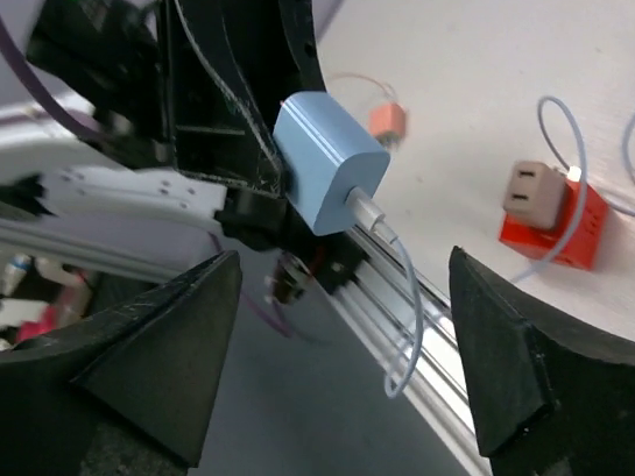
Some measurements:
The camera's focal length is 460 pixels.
Q1. Centring the orange-red plastic block at [531, 242] horizontally in the frame: does it need to travel right or left?
A) right B) left
A1. B)

Q2. If the gripper heads right from where it is now, is it moving away from the plug at [537, 187]?
A) No B) Yes
A2. A)

